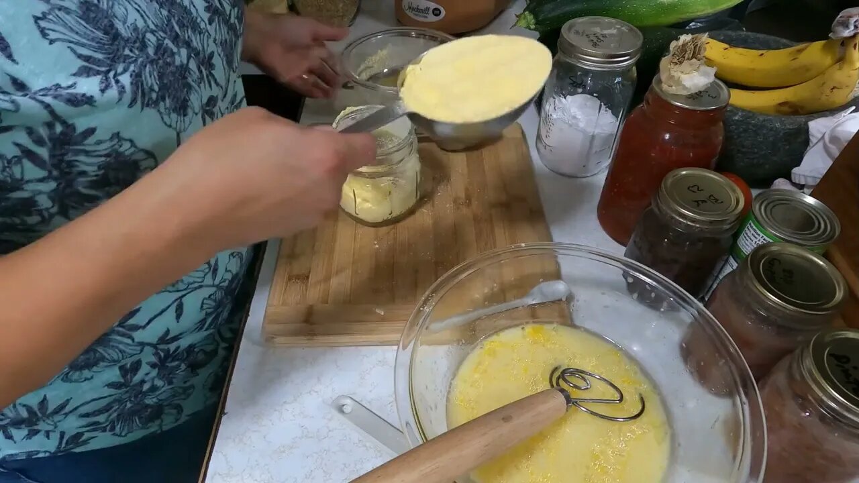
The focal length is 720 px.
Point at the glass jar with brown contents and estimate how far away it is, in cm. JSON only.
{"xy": [770, 307], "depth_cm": 46.4}
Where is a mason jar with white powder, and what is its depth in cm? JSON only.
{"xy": [586, 95], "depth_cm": 66.3}
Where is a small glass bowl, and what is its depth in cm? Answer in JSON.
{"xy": [382, 63], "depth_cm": 76.7}
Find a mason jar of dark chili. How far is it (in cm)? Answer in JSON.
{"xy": [659, 151], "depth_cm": 58.0}
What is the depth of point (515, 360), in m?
0.545
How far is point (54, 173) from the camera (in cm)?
46.7
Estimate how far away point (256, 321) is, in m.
0.586
